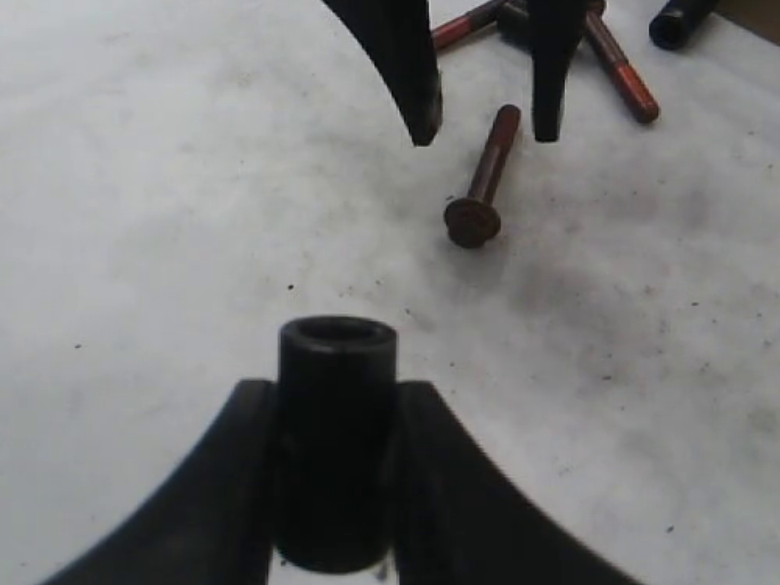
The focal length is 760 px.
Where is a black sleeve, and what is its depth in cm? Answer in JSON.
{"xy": [337, 467], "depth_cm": 10.7}
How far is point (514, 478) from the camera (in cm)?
22.9
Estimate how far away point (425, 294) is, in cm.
27.1
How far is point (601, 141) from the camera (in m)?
0.313
